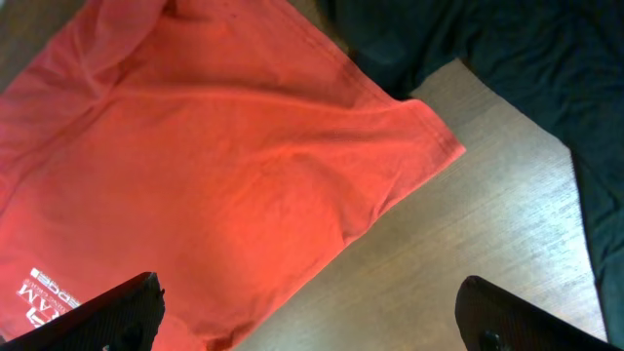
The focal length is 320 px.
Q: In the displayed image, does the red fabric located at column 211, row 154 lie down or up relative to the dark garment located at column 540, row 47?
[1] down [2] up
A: [1] down
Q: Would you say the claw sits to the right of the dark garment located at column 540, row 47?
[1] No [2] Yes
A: [1] No
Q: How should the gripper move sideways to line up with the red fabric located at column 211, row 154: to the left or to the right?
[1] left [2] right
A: [1] left
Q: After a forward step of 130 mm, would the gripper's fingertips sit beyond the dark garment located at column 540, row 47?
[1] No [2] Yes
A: [1] No
